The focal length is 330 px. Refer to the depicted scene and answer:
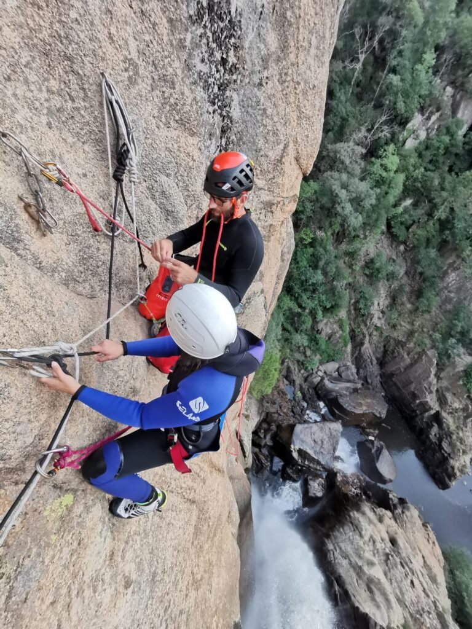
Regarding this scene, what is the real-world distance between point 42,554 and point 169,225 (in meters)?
2.62

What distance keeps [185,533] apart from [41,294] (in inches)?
96.6

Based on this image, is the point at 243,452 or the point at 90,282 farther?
the point at 243,452

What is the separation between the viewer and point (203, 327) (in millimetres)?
1661

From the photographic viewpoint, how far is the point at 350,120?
468 inches

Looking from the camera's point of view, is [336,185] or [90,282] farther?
[336,185]

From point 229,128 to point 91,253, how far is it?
2322mm

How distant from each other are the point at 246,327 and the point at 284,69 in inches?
129

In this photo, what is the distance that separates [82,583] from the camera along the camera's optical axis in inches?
79.7

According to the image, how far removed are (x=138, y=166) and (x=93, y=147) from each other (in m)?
0.48

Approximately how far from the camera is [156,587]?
2508mm

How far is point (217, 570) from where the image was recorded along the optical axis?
336cm

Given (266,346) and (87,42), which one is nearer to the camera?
(87,42)

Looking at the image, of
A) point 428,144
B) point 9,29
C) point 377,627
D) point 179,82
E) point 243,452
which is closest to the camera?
point 9,29

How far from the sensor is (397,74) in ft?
40.1

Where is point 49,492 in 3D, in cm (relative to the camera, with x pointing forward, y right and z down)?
(194, -110, 105)

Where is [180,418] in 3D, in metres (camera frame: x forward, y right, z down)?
(1.85, -0.31, 0.58)

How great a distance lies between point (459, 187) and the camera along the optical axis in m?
13.1

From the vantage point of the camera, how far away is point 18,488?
1.79 m

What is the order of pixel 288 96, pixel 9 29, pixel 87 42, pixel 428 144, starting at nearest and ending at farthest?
pixel 9 29
pixel 87 42
pixel 288 96
pixel 428 144

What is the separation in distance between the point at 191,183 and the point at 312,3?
2636 mm

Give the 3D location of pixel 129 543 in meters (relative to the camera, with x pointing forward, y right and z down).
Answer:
(2.40, -0.77, 1.67)

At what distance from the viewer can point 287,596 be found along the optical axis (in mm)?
6668
